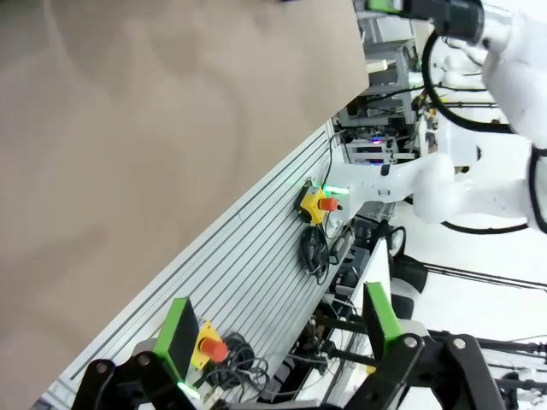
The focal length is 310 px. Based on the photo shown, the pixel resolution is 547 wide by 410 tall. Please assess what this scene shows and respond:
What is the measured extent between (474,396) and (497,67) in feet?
1.636

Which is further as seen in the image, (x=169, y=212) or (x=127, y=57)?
(x=169, y=212)

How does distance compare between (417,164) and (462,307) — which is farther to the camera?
(462,307)

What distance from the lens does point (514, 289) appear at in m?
2.285

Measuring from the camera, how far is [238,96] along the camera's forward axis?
0.438 metres

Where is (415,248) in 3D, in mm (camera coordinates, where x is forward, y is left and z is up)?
(3144, -1539, -417)

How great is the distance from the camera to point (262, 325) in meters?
0.778

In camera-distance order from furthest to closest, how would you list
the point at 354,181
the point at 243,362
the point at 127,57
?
the point at 354,181, the point at 243,362, the point at 127,57

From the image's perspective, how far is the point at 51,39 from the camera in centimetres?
20.9

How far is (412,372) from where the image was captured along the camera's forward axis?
0.281 feet

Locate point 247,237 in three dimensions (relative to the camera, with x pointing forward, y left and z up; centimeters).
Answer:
(70.4, 6.3, -6.4)

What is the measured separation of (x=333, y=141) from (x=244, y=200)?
48.6cm

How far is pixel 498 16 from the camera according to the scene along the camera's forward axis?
305 millimetres

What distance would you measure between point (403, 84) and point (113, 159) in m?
2.390

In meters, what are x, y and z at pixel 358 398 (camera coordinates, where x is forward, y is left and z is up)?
(0.072, -0.023, -0.052)

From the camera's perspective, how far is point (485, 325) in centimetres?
225.8

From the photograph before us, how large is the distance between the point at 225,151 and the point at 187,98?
9.5 centimetres

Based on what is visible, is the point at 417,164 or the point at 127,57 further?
the point at 417,164

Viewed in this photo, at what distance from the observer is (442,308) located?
8.375ft

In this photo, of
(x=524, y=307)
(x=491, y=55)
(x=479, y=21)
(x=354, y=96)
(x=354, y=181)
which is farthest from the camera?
(x=524, y=307)

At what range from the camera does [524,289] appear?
7.332 feet

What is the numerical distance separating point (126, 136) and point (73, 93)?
7.6 centimetres

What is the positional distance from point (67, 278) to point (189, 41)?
316 millimetres
